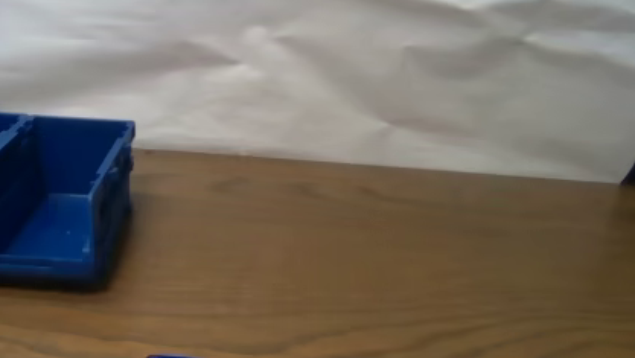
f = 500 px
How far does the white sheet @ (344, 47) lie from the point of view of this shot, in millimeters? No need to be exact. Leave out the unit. 576
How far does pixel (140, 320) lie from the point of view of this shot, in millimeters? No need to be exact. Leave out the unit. 329
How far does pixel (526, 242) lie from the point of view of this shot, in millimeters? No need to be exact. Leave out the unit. 517
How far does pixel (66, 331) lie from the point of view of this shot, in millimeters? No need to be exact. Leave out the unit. 307
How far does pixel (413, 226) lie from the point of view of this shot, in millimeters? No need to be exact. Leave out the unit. 514
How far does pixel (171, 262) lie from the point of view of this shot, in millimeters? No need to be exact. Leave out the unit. 394
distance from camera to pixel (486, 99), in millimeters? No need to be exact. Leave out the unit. 623
